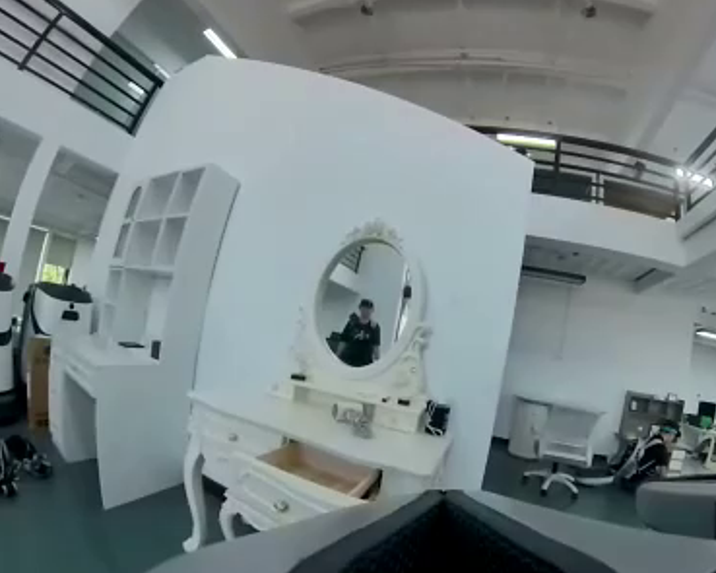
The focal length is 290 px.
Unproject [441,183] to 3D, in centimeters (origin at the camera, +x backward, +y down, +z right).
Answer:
(-133.3, -48.9, 36.6)

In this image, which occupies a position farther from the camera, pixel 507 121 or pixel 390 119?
pixel 507 121

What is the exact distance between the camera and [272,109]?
199.6 cm

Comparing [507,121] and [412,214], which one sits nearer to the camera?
[412,214]

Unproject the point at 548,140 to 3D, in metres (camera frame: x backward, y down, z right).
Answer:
(-2.835, -1.780, 2.026)

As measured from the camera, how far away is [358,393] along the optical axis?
113.9 cm

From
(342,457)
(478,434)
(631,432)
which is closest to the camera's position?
(342,457)

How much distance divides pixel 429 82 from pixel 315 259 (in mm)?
4950

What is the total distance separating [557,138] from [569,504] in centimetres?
371.0

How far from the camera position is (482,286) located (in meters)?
1.138

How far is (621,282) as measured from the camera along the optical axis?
9.656 ft

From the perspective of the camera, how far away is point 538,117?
407.2cm

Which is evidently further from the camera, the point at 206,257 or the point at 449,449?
the point at 206,257

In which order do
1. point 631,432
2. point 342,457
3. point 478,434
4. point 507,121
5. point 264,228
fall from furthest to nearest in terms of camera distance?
point 507,121 → point 631,432 → point 264,228 → point 478,434 → point 342,457

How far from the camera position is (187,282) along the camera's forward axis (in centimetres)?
165.3

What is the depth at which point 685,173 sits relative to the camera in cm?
199.0

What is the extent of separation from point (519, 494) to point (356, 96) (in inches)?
121.85

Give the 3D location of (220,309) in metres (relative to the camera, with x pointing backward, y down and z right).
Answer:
(-1.710, 0.112, -0.797)

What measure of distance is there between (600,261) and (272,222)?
3.433 m

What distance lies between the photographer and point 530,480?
6.379 ft

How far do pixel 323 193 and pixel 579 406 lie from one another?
8.256 ft

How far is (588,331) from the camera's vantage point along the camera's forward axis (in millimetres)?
2970

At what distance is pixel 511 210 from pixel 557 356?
9.453 feet
